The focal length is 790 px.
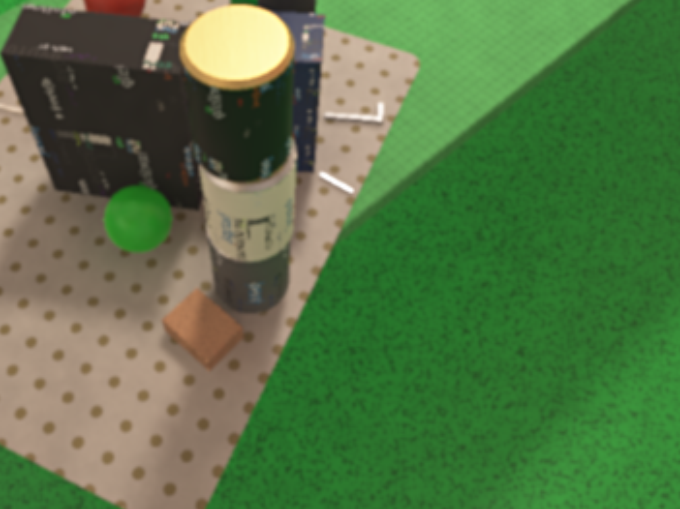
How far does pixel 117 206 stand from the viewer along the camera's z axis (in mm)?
741

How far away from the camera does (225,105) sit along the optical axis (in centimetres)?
49.4

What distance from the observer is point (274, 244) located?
65.2cm

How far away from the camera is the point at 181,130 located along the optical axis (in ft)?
2.31

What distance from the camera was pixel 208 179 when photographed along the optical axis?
58.0 centimetres

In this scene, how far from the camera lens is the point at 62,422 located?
69.7 centimetres

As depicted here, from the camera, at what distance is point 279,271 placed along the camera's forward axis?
715 millimetres

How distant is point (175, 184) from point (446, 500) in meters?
0.92

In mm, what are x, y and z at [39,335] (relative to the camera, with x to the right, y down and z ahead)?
(-286, 78, 736)

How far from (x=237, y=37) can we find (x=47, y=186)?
1.355ft

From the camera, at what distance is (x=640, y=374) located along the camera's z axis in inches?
63.75

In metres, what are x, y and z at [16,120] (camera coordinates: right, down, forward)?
(-0.369, -0.152, 0.861)
